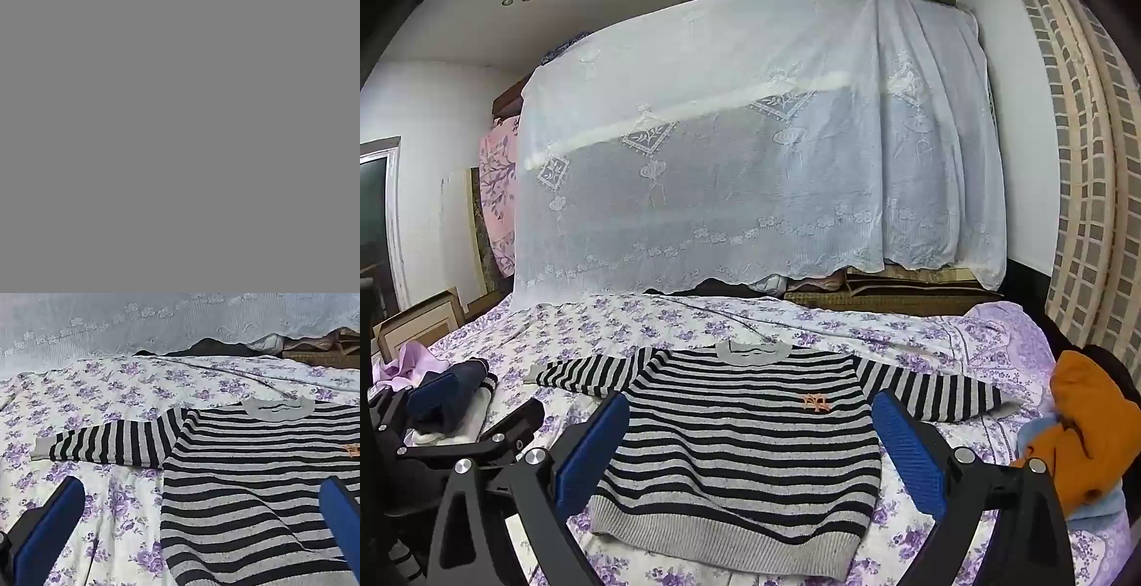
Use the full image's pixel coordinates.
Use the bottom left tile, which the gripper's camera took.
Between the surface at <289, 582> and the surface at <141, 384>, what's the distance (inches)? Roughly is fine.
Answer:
24
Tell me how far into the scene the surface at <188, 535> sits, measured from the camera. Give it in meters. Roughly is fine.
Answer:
0.36
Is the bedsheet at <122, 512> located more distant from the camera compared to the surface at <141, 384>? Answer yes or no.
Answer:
no
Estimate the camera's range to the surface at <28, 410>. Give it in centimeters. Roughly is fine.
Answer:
73
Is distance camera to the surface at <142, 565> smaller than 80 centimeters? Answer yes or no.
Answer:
yes
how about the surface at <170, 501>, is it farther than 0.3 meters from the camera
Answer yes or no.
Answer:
yes
